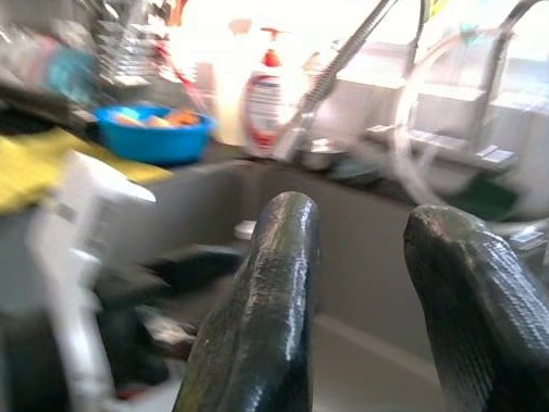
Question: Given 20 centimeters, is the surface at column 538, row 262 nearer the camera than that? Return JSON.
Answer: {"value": false}

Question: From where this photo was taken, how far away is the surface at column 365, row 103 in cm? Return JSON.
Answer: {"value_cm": 60}

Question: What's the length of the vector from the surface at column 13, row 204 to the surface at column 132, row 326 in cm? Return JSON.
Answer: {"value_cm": 32}

